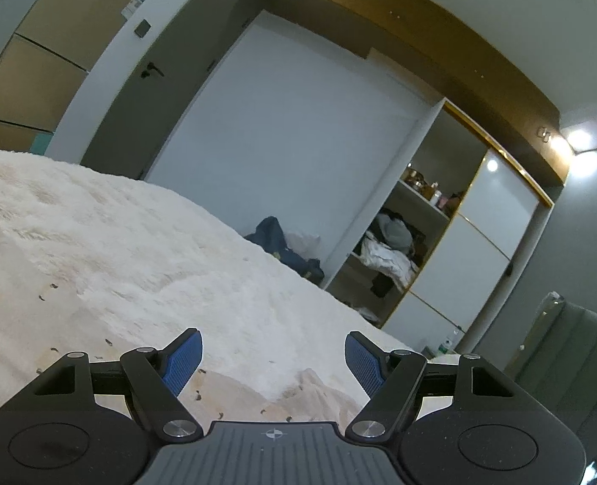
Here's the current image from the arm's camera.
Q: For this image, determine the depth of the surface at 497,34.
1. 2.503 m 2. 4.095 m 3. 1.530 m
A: 3
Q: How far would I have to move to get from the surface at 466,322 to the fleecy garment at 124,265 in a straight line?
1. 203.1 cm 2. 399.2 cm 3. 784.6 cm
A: 1
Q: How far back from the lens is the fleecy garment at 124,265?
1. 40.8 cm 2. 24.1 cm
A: 1
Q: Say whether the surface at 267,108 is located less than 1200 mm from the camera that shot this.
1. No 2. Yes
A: 1
